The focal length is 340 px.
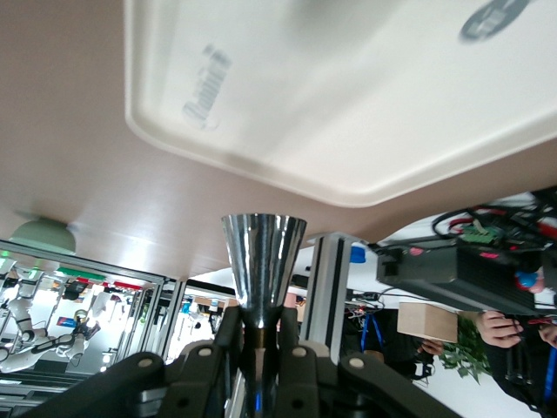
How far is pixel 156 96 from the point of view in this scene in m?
0.233

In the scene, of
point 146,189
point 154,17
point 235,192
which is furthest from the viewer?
point 146,189

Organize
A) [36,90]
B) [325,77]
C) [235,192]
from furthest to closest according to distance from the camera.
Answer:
1. [235,192]
2. [36,90]
3. [325,77]

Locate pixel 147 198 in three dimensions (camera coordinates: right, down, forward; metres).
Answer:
(-0.186, -0.020, 0.468)

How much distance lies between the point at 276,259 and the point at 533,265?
1.309 feet

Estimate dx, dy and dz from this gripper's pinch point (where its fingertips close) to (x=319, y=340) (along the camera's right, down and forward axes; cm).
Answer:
(5.8, 9.4, 24.9)

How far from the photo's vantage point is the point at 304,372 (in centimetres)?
10.5

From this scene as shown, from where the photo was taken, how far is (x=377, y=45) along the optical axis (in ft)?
0.533

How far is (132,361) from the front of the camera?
110 millimetres

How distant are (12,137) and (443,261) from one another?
1.665 feet

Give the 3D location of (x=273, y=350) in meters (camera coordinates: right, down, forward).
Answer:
(-0.003, 0.061, 0.148)

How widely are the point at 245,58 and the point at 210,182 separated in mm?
204

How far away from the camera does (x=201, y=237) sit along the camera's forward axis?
0.647m

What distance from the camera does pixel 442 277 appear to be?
1.359 feet

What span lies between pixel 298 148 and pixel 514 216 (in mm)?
219

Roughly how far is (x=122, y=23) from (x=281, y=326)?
176mm

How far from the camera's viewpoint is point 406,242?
18.32 inches

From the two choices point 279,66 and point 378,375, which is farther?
point 279,66

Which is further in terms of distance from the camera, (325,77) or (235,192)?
(235,192)

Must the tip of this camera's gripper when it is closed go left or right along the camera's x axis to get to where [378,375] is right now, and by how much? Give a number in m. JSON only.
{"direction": "right", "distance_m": 0.040}

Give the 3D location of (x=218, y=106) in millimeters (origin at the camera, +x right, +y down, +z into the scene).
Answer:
(-44, -73, 233)

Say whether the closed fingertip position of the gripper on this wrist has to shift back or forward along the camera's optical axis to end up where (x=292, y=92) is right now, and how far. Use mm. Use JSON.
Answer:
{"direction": "forward", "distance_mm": 42}

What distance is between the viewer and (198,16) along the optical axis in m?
0.164

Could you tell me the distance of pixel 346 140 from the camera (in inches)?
9.64

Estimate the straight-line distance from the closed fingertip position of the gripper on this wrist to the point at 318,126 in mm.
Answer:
146

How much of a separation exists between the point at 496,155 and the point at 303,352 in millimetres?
179
